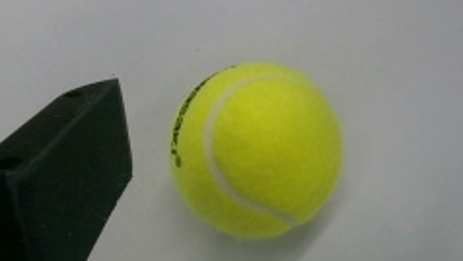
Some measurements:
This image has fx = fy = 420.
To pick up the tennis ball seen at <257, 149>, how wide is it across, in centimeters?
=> I'd estimate 6.0 cm.
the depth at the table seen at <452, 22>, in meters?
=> 0.245 m or so.
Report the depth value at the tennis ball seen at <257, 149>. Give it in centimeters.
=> Close to 13.5 cm.
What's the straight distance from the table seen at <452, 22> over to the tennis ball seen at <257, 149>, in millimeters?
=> Straight line: 169 mm.
